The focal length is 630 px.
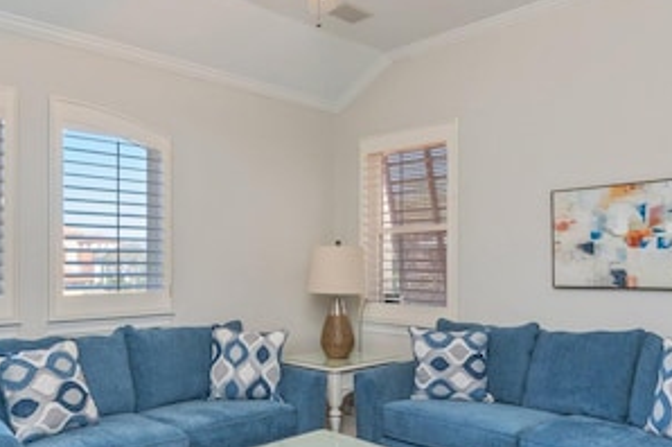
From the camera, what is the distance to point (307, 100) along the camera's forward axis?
489 cm

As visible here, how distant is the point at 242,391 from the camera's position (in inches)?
141

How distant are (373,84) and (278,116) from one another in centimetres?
77

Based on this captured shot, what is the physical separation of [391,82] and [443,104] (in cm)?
52

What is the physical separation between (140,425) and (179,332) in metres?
0.79

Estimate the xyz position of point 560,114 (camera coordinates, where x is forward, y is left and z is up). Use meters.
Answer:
(3.89, -1.30, 0.62)

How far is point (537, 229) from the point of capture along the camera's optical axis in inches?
155

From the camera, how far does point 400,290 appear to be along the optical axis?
4659mm

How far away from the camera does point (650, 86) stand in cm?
356

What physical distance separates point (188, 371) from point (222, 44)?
208 centimetres

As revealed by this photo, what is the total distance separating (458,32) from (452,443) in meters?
2.64

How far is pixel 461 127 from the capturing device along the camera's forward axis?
433cm

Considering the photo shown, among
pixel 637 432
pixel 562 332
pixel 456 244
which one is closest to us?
pixel 637 432

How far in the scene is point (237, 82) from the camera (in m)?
4.41

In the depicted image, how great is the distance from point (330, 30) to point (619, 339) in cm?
260

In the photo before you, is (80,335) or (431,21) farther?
(431,21)

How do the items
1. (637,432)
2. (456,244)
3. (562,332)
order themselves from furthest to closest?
(456,244)
(562,332)
(637,432)

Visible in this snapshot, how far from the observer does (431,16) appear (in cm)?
415

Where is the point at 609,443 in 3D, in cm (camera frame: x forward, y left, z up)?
(282, -120, -98)

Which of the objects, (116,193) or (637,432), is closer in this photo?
(637,432)

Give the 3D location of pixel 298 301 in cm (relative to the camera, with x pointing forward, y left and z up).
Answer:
(473, 30, -60)

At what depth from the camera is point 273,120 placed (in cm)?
467
